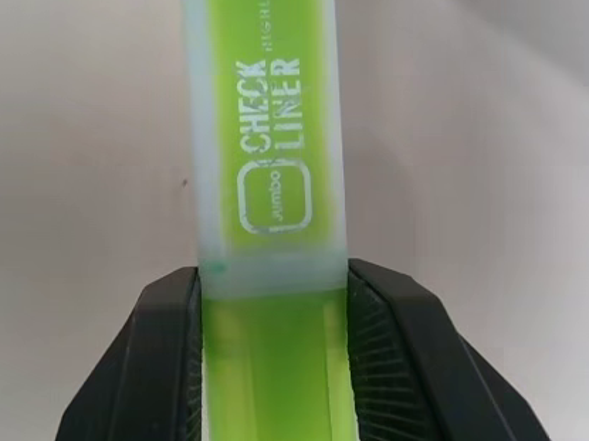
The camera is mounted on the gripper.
pixel (74, 141) compared to pixel (567, 119), nearer: pixel (74, 141)
depth reading for pixel (188, 270): 88 mm
nearer to lens (pixel (84, 426) / pixel (523, 124)): pixel (84, 426)
straight-line distance pixel (567, 119) to pixel (74, 141): 126 mm
